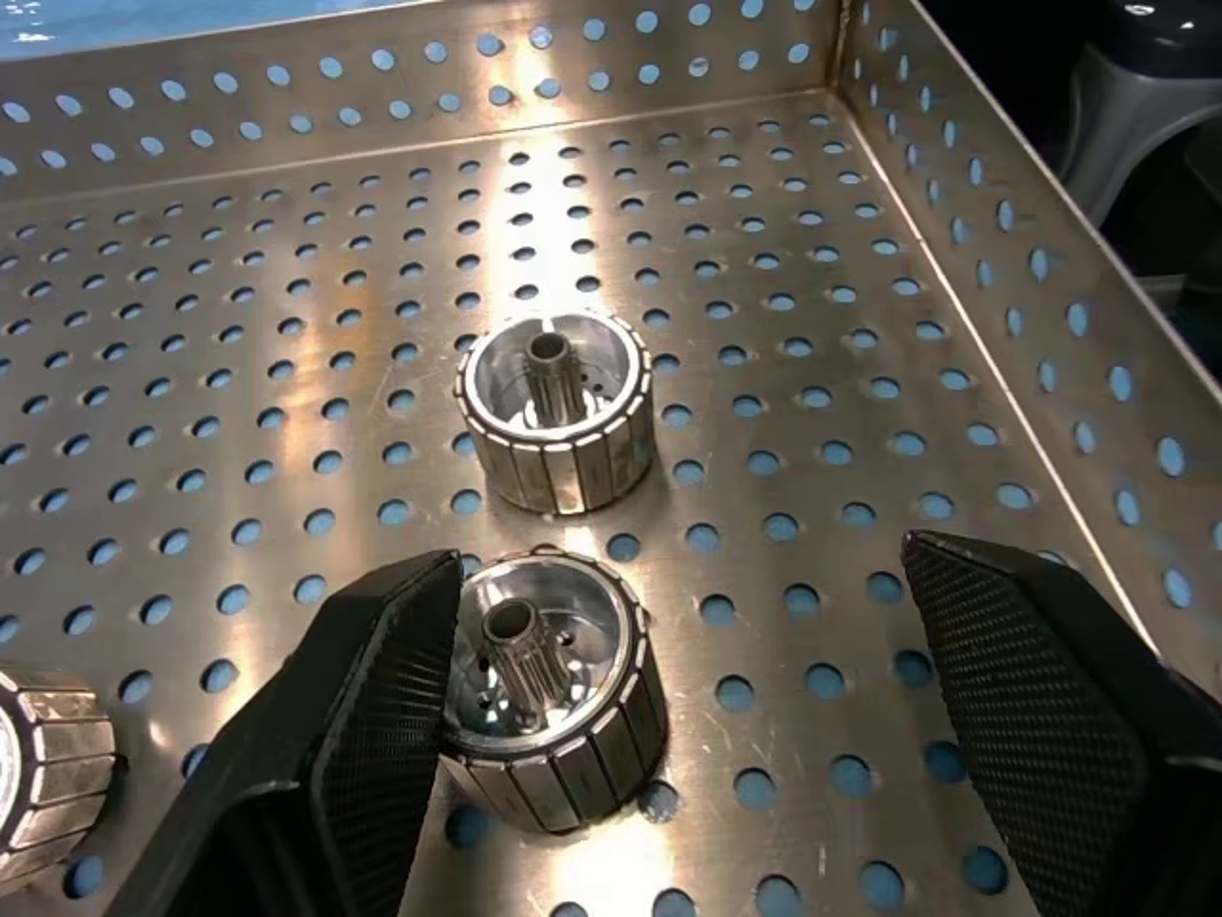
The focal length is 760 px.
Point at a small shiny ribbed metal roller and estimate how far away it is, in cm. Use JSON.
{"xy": [58, 736], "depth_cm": 10.8}
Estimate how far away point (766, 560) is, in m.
0.14
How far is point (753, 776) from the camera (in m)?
0.12
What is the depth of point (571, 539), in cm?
14.3
